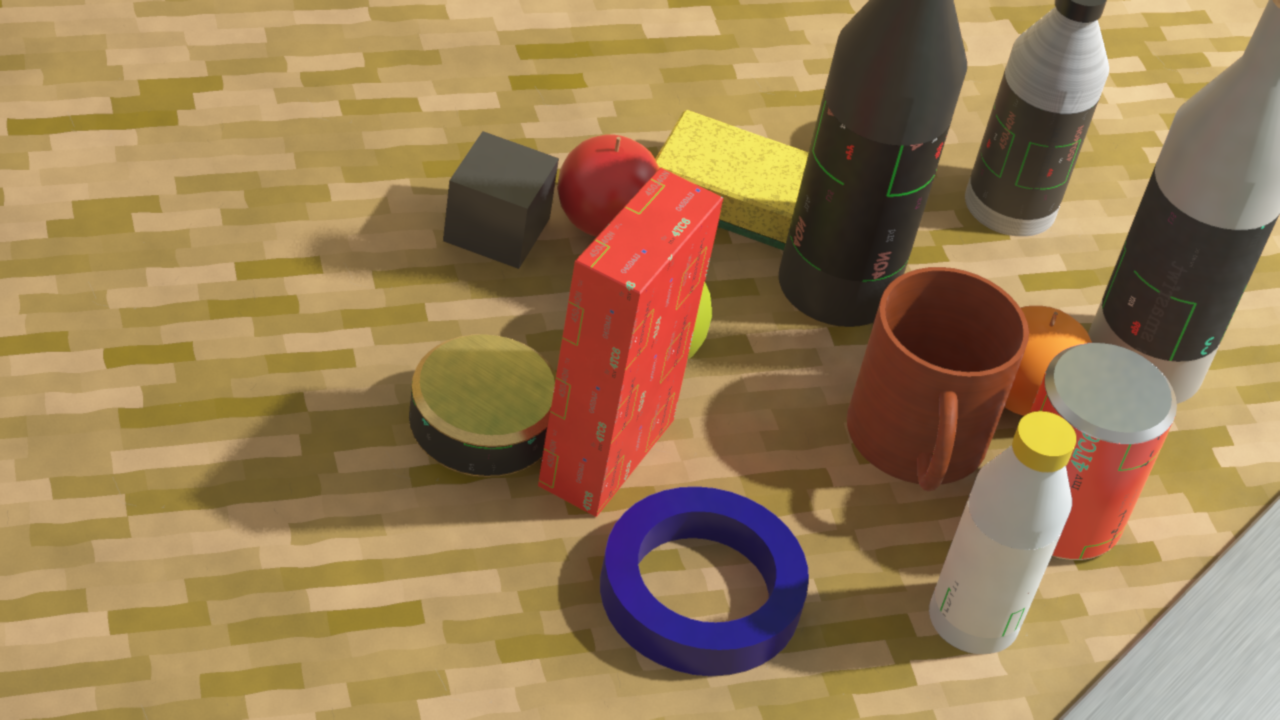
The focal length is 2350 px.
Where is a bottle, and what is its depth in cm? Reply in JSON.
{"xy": [1005, 538], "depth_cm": 121.6}
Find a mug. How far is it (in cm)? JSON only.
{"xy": [924, 400], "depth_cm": 131.7}
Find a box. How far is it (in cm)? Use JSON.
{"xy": [627, 339], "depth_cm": 121.1}
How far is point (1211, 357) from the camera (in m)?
1.425
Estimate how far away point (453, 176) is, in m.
1.415
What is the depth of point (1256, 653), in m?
1.298
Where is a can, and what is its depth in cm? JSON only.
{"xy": [482, 405], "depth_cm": 131.4}
